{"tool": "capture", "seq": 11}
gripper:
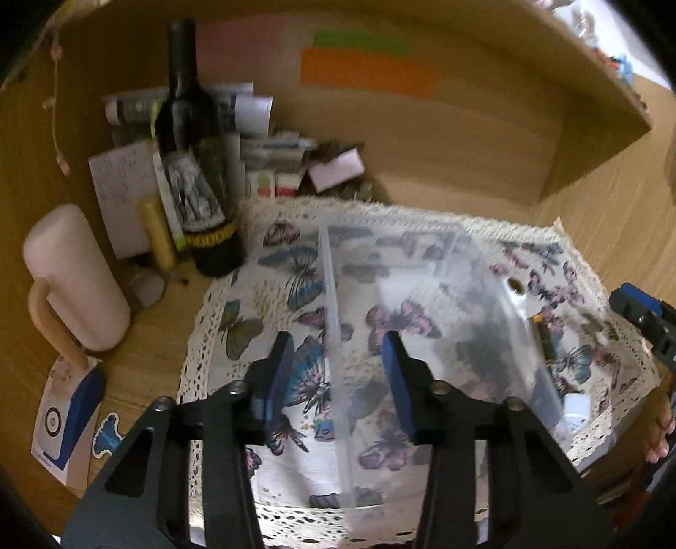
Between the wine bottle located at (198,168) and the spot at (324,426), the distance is 24.8 centimeters.
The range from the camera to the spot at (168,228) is 27.0 centimeters.
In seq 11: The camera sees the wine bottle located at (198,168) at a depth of 20.2 centimeters.
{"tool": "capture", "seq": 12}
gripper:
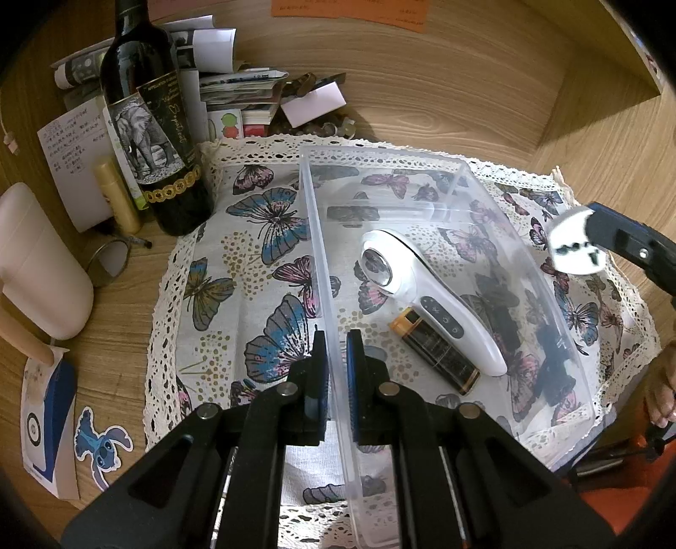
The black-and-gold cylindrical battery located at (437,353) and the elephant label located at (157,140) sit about 27.3 centimeters from each other.
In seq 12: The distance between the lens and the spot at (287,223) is 24.3 centimeters.
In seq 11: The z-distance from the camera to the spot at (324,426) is 17.5 centimeters.
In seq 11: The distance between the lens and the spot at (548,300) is 29.8 centimeters.
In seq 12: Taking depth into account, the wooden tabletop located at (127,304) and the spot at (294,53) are 36.0 centimeters apart.
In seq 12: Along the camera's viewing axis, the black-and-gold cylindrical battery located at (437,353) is 16.8 centimeters out.
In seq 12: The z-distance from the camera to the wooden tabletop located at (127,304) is 18.6 centimeters.
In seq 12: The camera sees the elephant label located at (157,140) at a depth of 15.2 centimeters.
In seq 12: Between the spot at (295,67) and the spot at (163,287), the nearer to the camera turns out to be the spot at (163,287).
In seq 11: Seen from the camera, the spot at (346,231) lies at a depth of 28.0 centimeters.
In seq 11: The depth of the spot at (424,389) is 7.6 centimeters.
